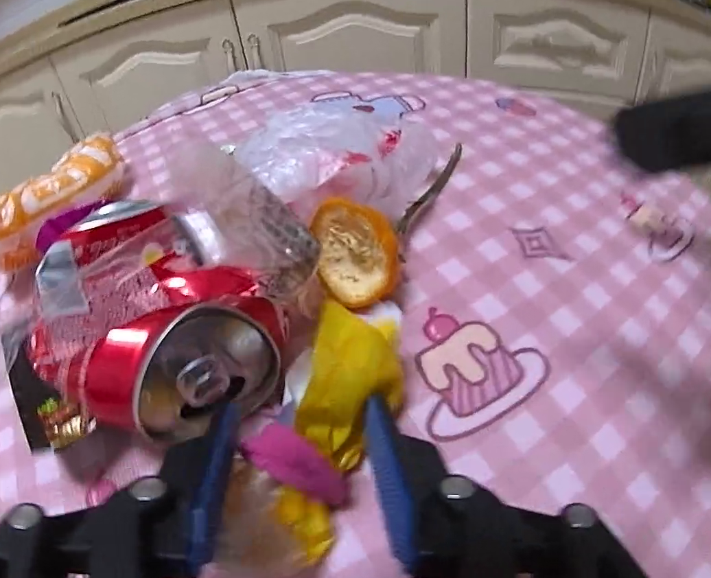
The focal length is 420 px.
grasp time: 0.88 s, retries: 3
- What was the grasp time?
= 0.88 s
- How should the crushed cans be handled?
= Grip them gently around the sides and avoid any sharp edges near the openings.
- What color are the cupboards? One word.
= Cream
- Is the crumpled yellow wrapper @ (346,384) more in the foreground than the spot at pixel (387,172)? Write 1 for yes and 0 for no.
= 1
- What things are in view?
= Crushed cans, crumpled wrappers, clear plastic, a piece of peel, a twig and a patterned tablecloth are in view, with cupboards behind.
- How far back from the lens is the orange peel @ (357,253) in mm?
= 161
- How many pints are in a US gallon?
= 8 pints
